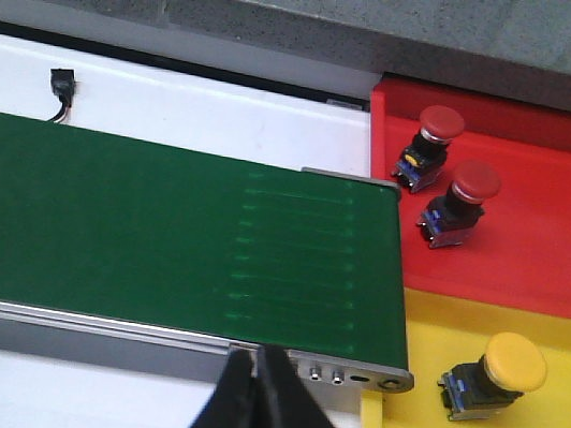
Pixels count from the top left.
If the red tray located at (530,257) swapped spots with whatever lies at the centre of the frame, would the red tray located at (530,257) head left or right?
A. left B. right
A. left

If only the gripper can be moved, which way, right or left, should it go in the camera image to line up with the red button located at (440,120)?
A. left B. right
B. right

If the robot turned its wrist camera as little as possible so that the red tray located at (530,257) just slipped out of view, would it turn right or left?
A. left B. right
A. left

